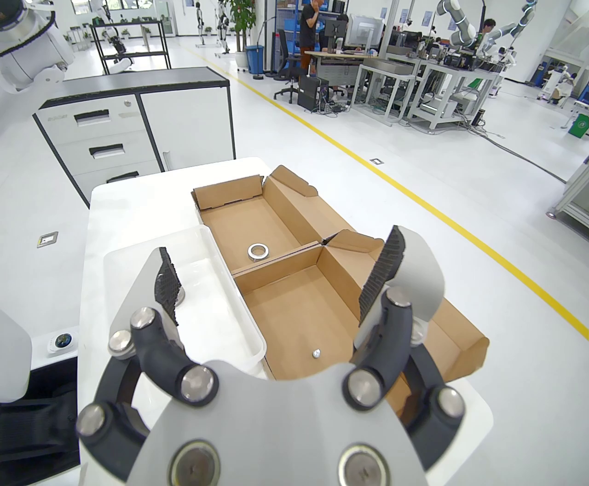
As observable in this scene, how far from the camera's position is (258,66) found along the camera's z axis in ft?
16.366

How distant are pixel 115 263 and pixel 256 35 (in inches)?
260.25

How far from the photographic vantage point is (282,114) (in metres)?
3.265

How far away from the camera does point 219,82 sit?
3.068ft

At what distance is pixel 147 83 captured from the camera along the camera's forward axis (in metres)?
0.885

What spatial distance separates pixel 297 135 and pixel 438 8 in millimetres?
2300

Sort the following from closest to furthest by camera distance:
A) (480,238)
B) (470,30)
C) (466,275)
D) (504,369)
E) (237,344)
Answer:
(237,344) → (504,369) → (466,275) → (480,238) → (470,30)

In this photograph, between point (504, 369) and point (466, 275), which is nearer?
point (504, 369)

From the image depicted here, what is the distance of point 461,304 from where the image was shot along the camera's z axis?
1255mm

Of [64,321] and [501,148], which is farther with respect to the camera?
[501,148]

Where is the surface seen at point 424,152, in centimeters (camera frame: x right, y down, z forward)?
(174.1, -103.1, 265.8)

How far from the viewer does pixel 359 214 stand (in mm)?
1761

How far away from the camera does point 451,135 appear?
311.8cm

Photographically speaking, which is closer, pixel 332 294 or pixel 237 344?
pixel 237 344

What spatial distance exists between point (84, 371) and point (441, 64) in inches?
172.86

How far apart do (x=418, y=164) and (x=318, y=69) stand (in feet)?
7.615

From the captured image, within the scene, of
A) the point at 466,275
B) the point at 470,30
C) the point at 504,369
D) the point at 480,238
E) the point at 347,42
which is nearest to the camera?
the point at 504,369

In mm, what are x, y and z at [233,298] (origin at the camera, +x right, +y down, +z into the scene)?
(-90, 111, 392)

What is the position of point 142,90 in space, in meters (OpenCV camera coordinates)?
(-0.561, -0.576, 0.859)

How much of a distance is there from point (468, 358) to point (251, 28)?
692.8 cm

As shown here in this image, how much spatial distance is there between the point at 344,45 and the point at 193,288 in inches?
178.64

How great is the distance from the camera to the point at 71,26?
4.115 metres

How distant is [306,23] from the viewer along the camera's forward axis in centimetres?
349.4
